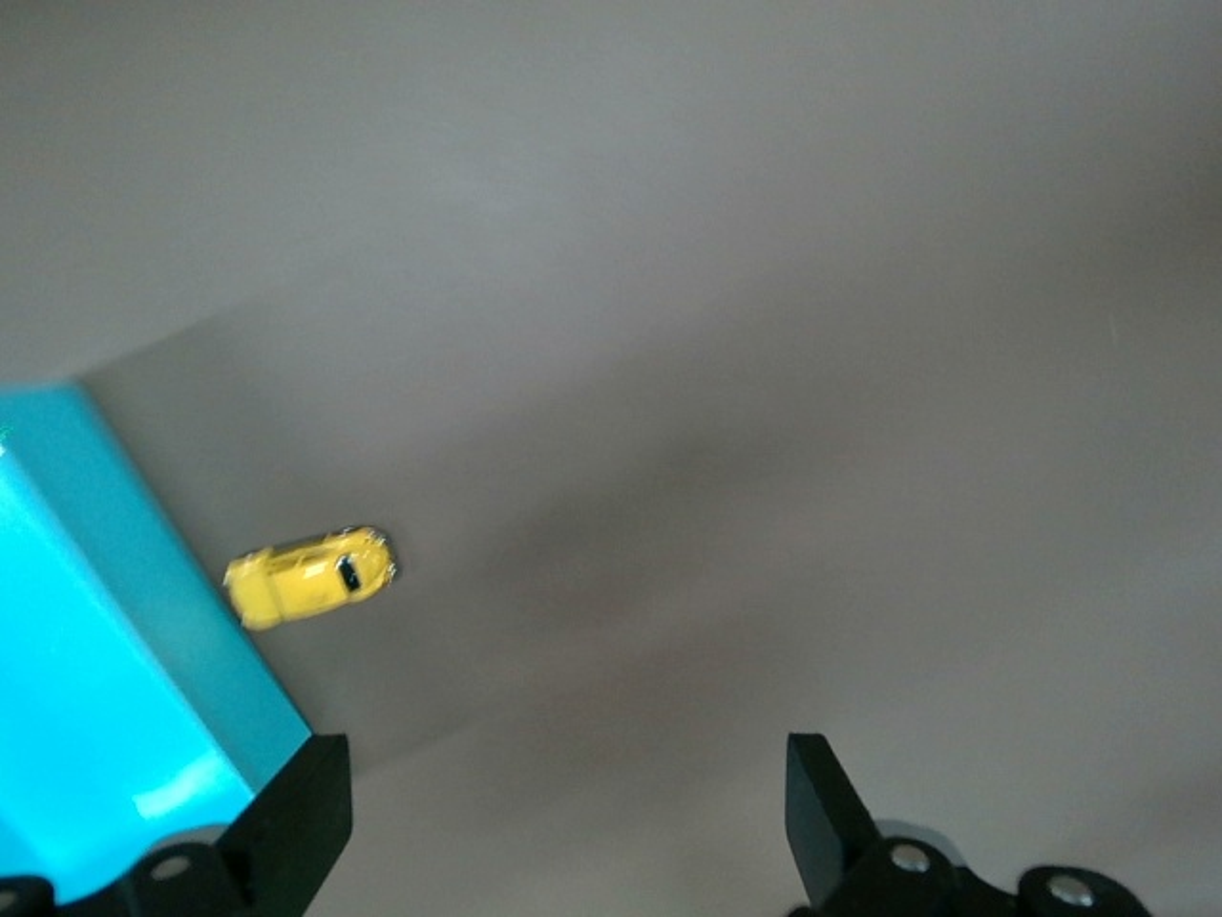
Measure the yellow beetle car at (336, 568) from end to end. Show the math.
Actual size ≈ 10.9 cm
Endpoints: (230, 598), (394, 553)
Apparent size = sqrt((394 - 230)^2 + (598 - 553)^2) = 170 px
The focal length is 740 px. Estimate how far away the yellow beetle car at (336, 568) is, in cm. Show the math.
Depth = focal length * actual size / apparent size = 740 * 10.9 / 170 = 47.4 cm
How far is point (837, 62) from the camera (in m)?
0.438
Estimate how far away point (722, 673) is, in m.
0.545
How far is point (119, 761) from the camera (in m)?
0.516
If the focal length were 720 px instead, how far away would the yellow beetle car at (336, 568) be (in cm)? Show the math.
Depth = focal length * actual size / apparent size = 720 * 10.9 / 170 = 46.2 cm
